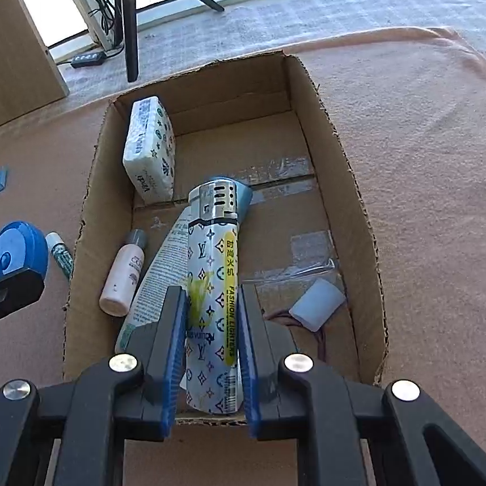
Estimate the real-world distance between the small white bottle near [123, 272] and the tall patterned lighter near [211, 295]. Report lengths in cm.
13 cm.
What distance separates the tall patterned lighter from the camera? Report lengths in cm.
11 cm.
